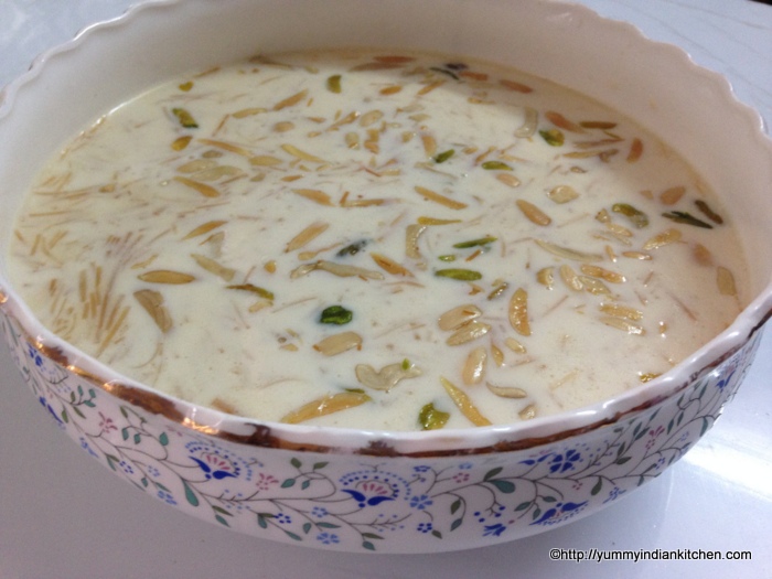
As far as I can tell, the creamy milk dessert is 339 millimeters from the camera.
Straight-line distance, the green pistachio piece at (459, 274) to the creamy milk dessert at (374, 243): 25 millimeters.
Measured from the camera, the green pistachio piece at (459, 274) is 329 millimeters away.
The slivered almond at (325, 406) appears at a camera distance of 293 millimeters.
Between the spot at pixel (329, 457) and the spot at pixel (377, 165), the one lying at greater depth is the spot at pixel (377, 165).
The spot at pixel (63, 75) is at a depth of 372 millimeters.
